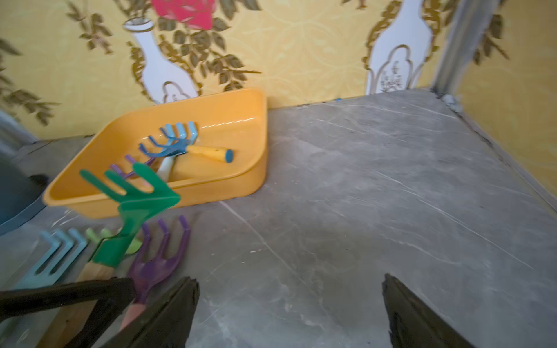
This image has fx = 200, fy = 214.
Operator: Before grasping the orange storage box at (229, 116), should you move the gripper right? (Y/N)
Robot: N.
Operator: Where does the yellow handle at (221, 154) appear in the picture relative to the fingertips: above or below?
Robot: The yellow handle at (221, 154) appears above the fingertips in the picture.
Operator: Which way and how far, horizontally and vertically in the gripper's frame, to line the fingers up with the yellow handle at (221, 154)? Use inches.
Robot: To center the yellow handle at (221, 154) on the tool axis, the gripper moves 4.7 in left and 1.8 in down.
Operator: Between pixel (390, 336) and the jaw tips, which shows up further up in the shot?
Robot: The jaw tips are further up in the shot.
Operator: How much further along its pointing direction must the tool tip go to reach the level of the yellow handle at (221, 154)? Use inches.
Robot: The forward distance from the fingertips along the gripper's pointing direction to the yellow handle at (221, 154) is 11.4 in.
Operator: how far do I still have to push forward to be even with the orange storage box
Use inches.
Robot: Only counting the approach direction, the orange storage box is forward of the fingertip plane by 16.1 in.
